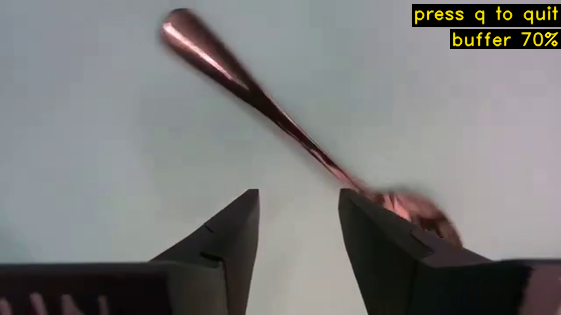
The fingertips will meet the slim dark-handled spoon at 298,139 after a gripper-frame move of 0.2 cm left, 1.7 cm up and 3.0 cm forward.
